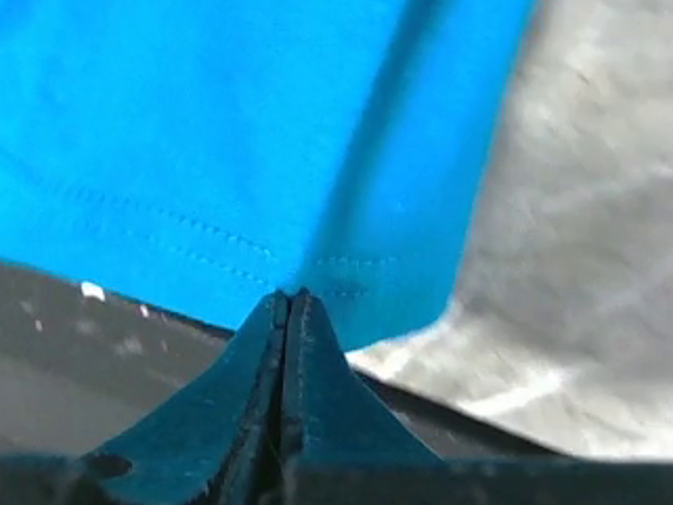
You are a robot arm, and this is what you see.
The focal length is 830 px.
- What is the depth value of the spot at (x=407, y=193)?
- 15.6 centimetres.
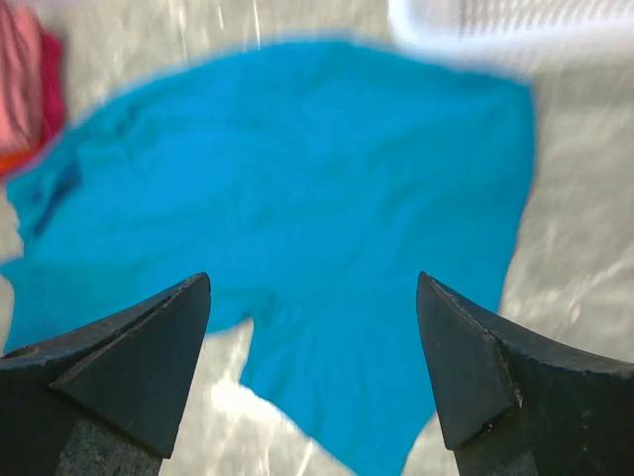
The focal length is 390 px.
- What is the depth value of the spot at (x=266, y=433)?
- 36.5 centimetres.
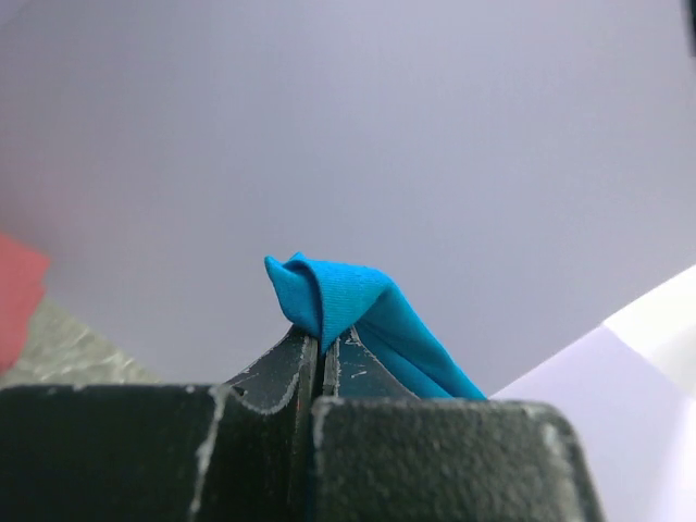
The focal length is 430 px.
- What is the depth value of the spot at (x=667, y=485)?
- 89.4 centimetres.
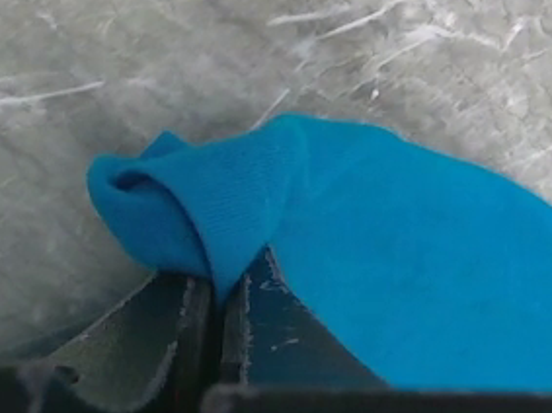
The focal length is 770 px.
- What is the depth value of the spot at (x=406, y=287)?
- 23.8 centimetres.
